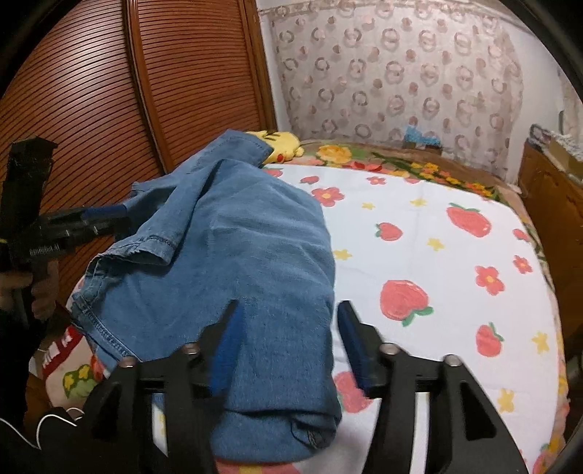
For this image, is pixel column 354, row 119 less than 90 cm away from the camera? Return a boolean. False
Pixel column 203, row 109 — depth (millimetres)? 875 mm.
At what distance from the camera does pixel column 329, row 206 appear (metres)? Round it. 0.34 m.
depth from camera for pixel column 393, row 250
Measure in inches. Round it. 10 in.
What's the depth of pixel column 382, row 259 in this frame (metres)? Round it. 0.25 m.
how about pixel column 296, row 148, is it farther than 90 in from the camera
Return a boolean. False
